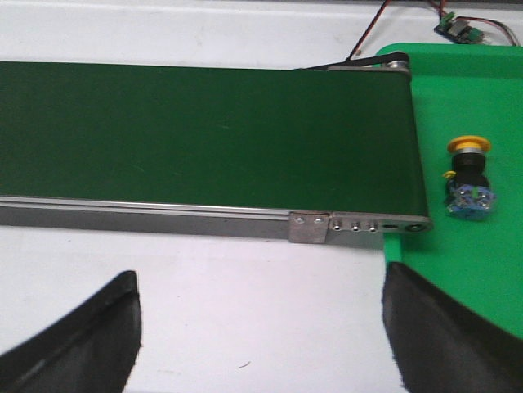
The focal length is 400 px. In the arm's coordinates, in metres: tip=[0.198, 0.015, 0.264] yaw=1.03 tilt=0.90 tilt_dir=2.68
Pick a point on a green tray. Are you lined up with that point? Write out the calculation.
Green tray: pixel (467, 86)
Spot straight below the gripper: (299, 377)
Offset right in the image: about 0.202 m
Offset up in the image: about 0.279 m
Image right, in the arm's axes = (cos(yaw), sin(yaw)) = (cos(1.03), sin(1.03)) = (0.515, 0.857)
Image up, in the arm's axes = (-sin(yaw), cos(yaw)) = (-0.857, 0.515)
Move = offset right * image right + offset up * image up = 0.202 * (0.515, 0.857) + 0.279 * (-0.857, 0.515) = (-0.135, 0.317) m
Target = tip + move = (0.198, 0.015) + (-0.135, 0.317) = (0.063, 0.332) m
Distance to move = sqrt((-0.135)^2 + 0.317^2) = 0.345 m
Lined up (within 0.02 m)? 0.345 >= 0.02, so no
